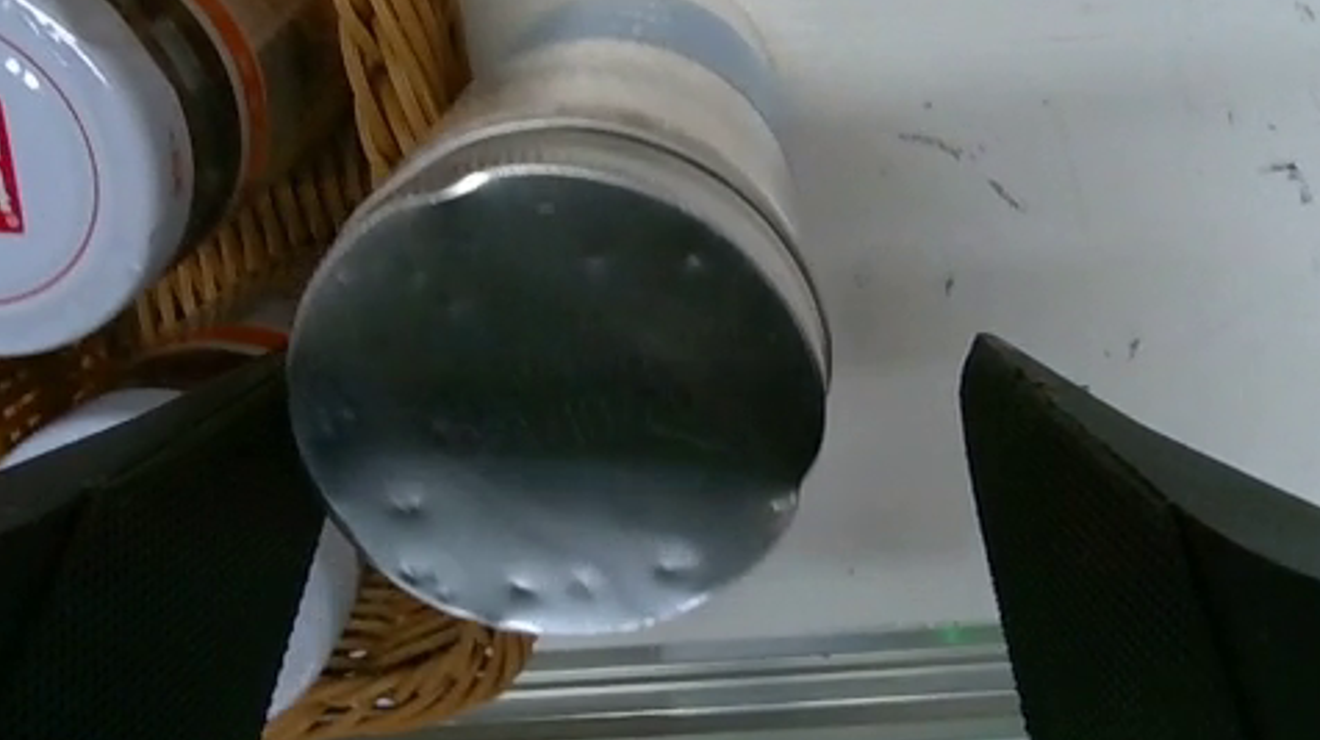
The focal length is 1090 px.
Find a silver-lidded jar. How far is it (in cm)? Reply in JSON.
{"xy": [561, 361], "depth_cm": 11.2}
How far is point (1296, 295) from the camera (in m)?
0.27
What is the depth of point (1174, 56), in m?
0.25
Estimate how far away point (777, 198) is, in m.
0.13
